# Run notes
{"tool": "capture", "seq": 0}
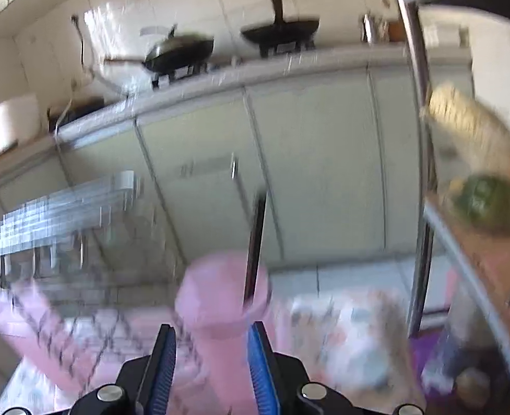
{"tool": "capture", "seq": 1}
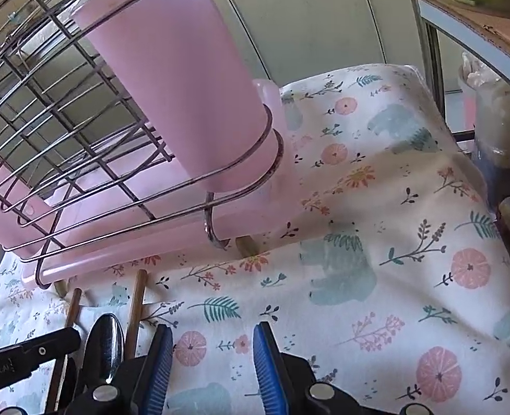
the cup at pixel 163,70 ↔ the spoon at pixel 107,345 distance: 149 millimetres
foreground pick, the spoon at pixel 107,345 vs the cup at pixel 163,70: the cup
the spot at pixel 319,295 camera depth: 161 millimetres
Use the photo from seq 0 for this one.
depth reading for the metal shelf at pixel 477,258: 351 millimetres
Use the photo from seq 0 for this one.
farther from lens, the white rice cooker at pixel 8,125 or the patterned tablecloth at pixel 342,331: the white rice cooker
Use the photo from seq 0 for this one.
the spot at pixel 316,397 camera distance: 73 millimetres
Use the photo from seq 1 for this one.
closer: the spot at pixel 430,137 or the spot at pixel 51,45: the spot at pixel 430,137
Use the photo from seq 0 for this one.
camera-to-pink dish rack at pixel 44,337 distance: 234 millimetres
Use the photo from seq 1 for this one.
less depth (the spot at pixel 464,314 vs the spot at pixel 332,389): the spot at pixel 332,389
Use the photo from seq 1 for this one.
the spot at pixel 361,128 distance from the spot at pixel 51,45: 1121 millimetres
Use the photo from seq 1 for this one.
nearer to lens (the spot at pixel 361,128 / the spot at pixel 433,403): the spot at pixel 433,403
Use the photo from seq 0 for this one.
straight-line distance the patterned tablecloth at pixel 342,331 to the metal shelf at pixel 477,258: 218 millimetres
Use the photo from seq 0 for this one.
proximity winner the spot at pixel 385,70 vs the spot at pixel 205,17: the spot at pixel 385,70
